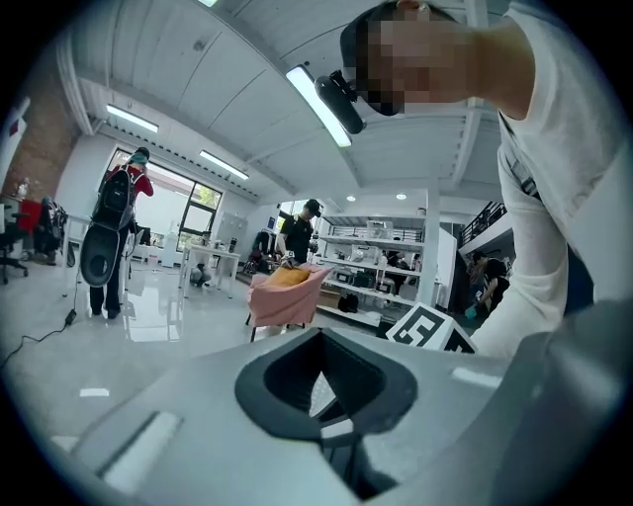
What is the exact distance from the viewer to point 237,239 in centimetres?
434.9

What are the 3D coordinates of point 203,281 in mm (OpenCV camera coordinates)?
(-2073, 491, 2289)

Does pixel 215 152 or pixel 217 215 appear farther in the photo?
pixel 217 215

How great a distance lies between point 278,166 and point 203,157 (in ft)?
6.73

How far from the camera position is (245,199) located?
15.514 feet

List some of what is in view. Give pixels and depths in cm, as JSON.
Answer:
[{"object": "pink chair", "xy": [288, 294], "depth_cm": 114.9}]

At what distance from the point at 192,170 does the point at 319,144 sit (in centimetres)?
364.7

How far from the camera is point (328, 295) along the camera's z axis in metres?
2.48

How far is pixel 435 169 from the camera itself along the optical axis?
2.01 metres

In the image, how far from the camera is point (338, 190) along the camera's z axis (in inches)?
131.22

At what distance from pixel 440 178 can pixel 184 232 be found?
6.42 m

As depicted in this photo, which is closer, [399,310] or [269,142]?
[269,142]

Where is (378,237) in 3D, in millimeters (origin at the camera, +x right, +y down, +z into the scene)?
(961, -262, 2270)

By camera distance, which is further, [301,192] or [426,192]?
[301,192]

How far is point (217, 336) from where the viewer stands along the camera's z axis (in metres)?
1.18

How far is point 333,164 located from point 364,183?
0.81 meters

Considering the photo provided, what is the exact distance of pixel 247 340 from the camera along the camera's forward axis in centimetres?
129.7

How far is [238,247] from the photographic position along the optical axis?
4425mm
